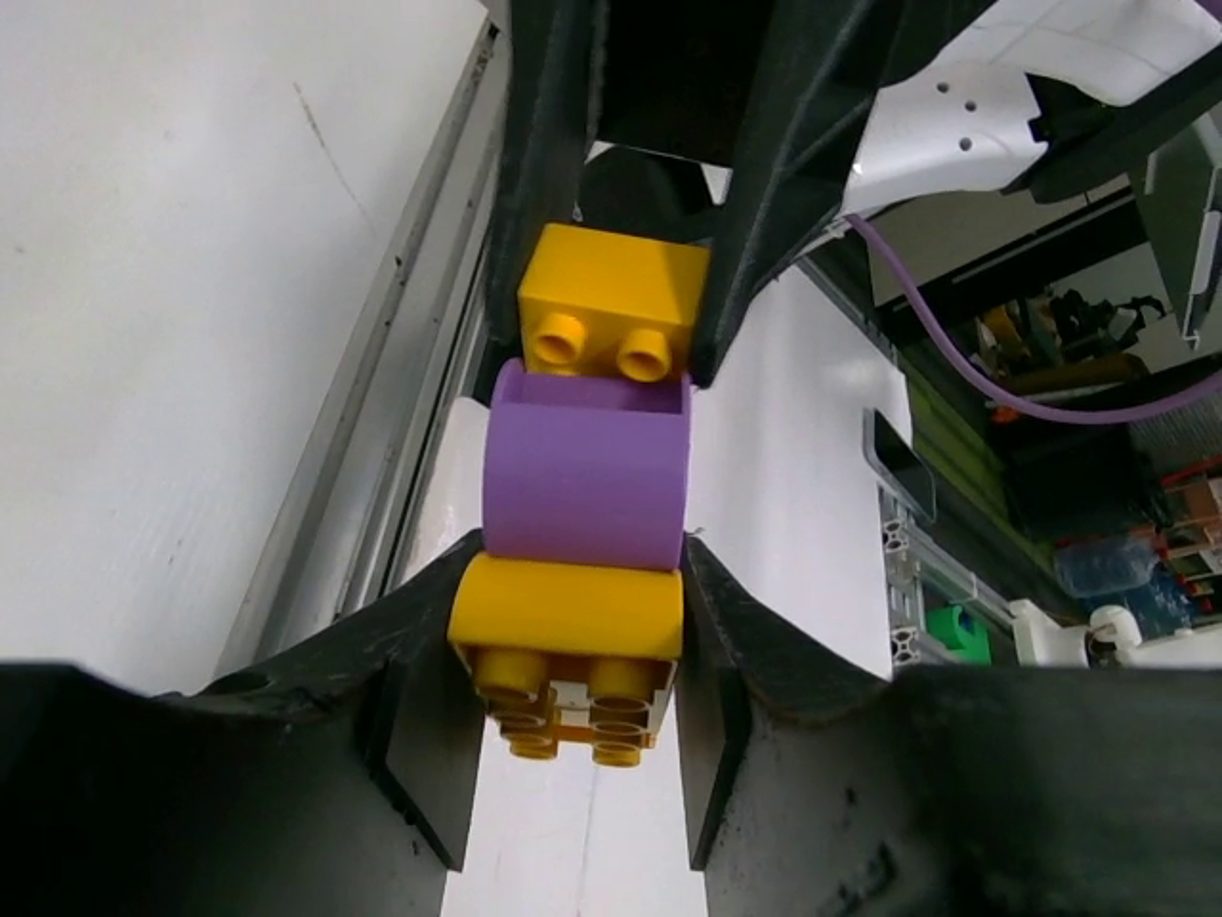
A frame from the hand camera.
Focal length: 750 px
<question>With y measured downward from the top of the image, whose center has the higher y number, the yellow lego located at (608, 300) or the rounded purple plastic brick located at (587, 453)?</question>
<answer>the rounded purple plastic brick</answer>
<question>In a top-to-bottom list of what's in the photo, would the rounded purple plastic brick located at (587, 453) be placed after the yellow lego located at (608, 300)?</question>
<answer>yes</answer>
